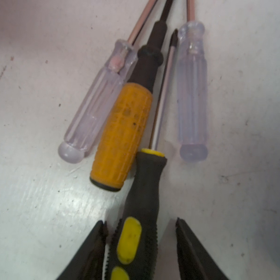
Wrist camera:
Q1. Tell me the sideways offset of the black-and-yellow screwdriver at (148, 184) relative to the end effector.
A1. Right 0.007 m.

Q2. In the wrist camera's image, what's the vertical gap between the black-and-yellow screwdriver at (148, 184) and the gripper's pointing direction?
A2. Up 0.029 m.

